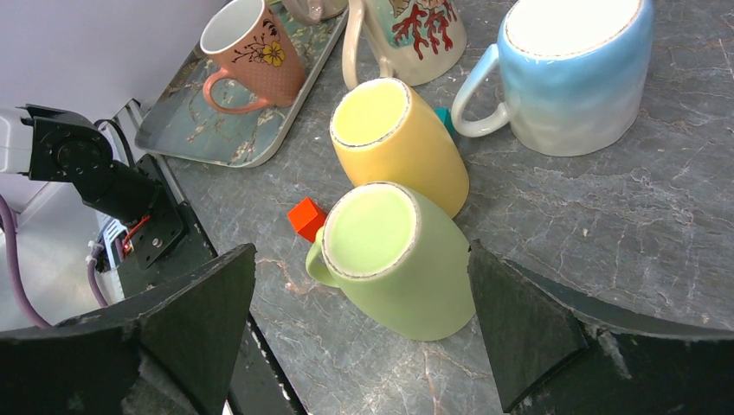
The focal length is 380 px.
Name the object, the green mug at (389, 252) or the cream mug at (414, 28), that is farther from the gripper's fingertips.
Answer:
The cream mug
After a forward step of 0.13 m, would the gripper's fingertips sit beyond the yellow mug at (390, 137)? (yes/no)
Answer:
Yes
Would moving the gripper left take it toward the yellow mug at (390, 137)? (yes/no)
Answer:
No
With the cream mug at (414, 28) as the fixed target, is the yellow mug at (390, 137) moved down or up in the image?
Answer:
Up
